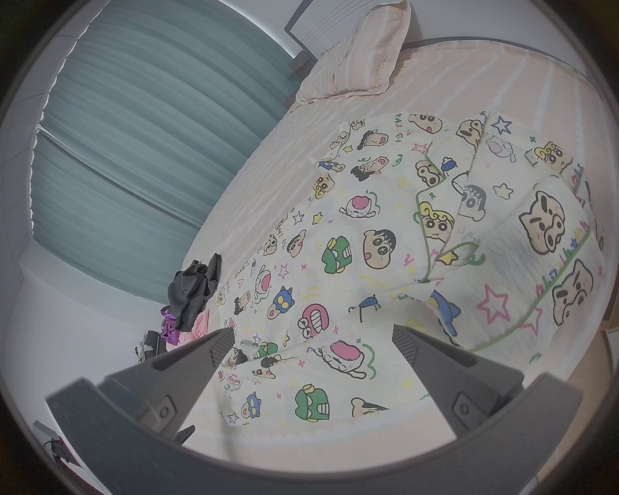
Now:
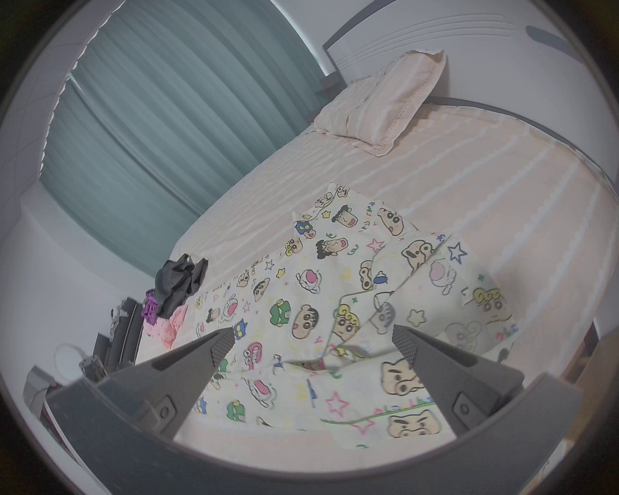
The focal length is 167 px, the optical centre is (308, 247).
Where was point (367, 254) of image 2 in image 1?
[416, 156]
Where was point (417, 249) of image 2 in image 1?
[469, 126]
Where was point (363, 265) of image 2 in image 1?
[419, 166]
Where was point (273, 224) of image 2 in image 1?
[288, 184]
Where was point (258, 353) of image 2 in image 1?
[321, 317]
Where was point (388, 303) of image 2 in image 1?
[469, 185]
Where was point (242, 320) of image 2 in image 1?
[283, 288]
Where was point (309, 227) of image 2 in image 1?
[334, 164]
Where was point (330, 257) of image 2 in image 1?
[375, 175]
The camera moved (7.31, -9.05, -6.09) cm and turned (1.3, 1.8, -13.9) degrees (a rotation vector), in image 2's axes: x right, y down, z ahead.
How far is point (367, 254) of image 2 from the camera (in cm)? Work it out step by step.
Match in image 1: (416, 156)
Lens distortion: too large to triangulate
Estimated depth: about 25.0 cm
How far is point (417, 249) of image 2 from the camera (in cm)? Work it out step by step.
Match in image 1: (469, 126)
Lens distortion: too large to triangulate
Estimated depth: about 18.9 cm
